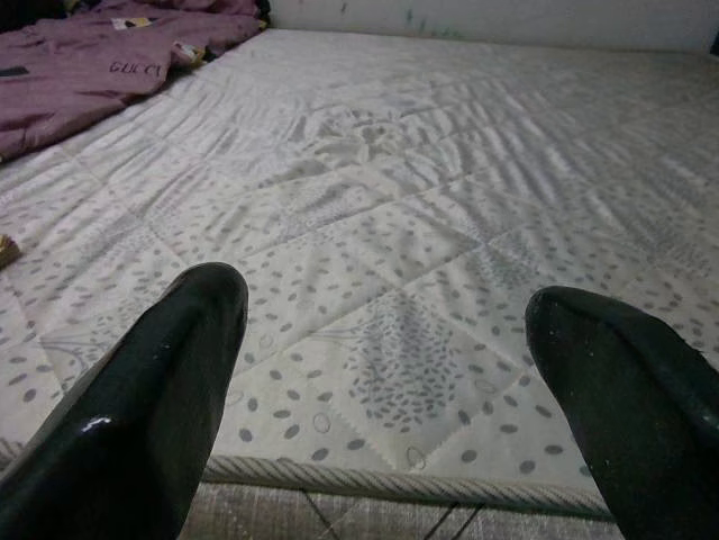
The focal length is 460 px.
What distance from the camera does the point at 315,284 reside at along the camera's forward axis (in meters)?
0.314

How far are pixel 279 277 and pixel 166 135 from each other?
33.6cm

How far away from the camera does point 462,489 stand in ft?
0.651

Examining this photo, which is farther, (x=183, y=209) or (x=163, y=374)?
(x=183, y=209)

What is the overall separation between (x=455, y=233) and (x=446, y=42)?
1018 mm

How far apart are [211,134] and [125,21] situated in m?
0.683

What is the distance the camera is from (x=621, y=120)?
692 millimetres

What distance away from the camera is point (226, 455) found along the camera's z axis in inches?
8.18

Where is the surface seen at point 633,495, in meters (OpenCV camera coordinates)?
(0.041, 0.034, 0.069)

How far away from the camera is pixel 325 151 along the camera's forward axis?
1.713 ft

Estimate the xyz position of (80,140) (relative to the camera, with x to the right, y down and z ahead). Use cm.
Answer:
(-32.8, -15.1, 53.0)

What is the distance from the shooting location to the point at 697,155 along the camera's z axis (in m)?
0.579

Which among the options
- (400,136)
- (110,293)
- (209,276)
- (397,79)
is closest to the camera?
(209,276)

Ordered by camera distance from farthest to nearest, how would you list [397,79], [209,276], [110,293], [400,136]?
[397,79], [400,136], [110,293], [209,276]

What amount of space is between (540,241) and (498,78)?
62.0cm

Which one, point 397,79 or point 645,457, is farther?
point 397,79

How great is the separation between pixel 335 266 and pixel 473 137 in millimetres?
342

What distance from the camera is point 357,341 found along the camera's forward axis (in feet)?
0.883

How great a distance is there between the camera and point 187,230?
0.369 meters

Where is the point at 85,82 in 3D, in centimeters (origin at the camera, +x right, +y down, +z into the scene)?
(-40.3, -27.3, 66.5)

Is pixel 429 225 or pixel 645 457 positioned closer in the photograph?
pixel 645 457

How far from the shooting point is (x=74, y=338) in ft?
0.869

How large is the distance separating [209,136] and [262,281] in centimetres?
31.4
